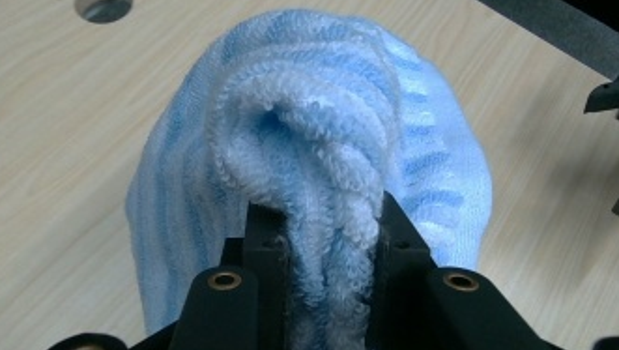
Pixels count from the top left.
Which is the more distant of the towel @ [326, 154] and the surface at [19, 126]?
The surface at [19, 126].
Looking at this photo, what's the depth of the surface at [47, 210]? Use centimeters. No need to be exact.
27 cm.
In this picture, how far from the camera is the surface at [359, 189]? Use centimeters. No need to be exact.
8 cm.
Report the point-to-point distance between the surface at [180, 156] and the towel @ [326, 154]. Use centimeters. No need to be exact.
6 cm.
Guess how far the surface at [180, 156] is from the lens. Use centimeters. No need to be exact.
13 cm.
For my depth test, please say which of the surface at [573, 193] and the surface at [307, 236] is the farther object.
The surface at [573, 193].
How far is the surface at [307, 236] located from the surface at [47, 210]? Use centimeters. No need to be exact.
26 cm.
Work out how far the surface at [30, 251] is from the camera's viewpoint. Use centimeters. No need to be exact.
26 cm.
